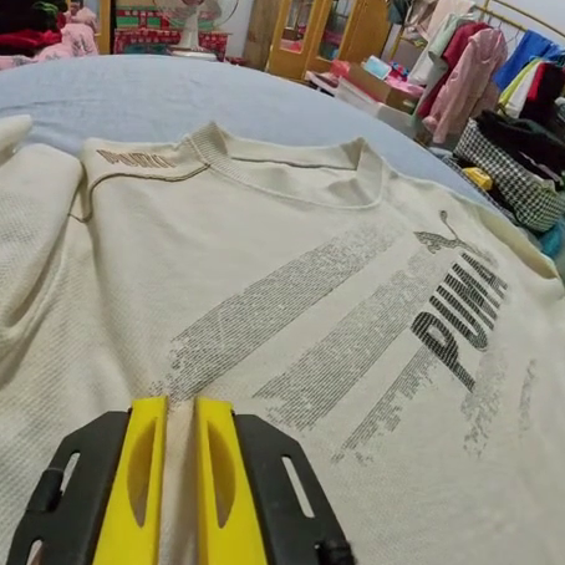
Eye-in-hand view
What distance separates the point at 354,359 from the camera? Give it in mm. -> I'd estimate 250 millimetres.
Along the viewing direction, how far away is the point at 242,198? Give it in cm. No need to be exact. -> Roughly 35 centimetres.
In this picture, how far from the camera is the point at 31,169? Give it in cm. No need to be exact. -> The depth is 23 centimetres.
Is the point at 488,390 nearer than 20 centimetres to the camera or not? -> no
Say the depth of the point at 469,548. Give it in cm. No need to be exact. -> Estimated at 18 centimetres.
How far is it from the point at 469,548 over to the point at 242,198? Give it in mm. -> I'd say 340 millimetres.
